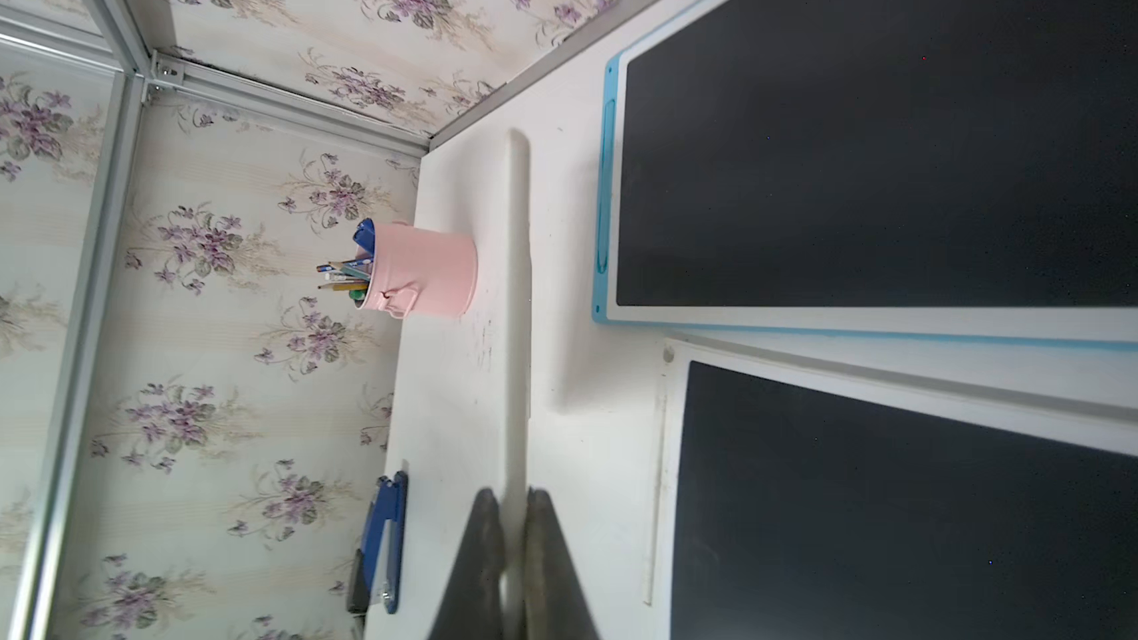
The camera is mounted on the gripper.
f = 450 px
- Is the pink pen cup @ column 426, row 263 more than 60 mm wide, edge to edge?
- yes
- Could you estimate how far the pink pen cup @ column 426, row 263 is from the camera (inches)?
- about 18.5 in
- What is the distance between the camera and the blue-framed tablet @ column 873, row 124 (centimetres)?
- about 18.9 cm
